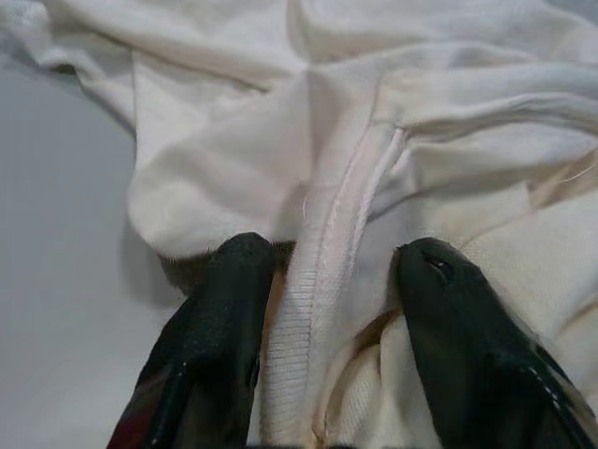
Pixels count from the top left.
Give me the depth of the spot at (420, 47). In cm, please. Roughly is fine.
12 cm
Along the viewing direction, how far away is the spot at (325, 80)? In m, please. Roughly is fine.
0.12 m
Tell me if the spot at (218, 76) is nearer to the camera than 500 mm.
yep
